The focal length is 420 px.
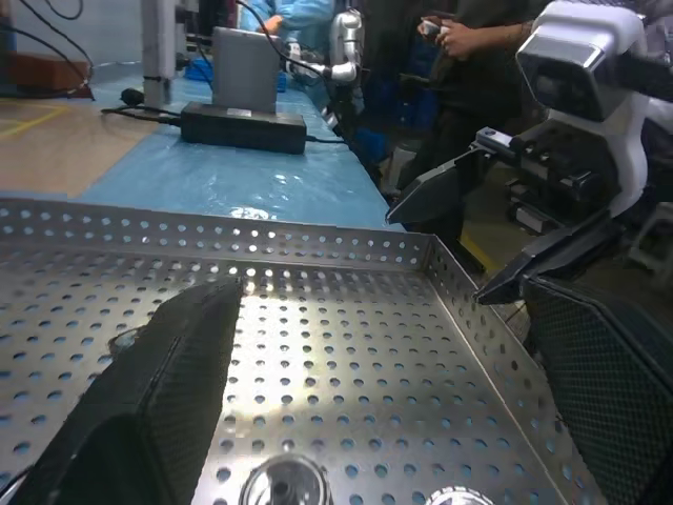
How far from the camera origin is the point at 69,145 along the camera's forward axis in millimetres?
573

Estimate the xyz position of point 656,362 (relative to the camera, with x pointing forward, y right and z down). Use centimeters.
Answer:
(6.3, 4.9, 1.6)

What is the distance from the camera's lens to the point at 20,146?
1.760ft

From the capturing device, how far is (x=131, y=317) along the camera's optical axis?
27.4 centimetres

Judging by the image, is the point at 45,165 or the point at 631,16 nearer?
the point at 631,16

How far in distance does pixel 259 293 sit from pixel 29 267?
0.172 meters

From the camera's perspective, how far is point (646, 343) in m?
0.066

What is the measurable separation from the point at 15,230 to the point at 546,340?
0.392 meters

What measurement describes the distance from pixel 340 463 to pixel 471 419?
3.38 inches

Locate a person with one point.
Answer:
(478, 47)

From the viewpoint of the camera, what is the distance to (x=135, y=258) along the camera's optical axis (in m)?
0.338

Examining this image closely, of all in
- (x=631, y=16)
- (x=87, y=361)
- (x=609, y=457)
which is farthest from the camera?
(x=87, y=361)

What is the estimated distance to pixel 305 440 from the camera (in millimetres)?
211

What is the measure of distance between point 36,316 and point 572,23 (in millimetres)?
343

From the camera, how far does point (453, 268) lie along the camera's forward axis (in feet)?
1.123

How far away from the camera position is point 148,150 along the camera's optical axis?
60.5 centimetres

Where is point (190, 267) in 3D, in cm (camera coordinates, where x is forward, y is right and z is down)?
(33.8, -12.1, 0.9)

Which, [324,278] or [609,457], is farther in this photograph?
[324,278]
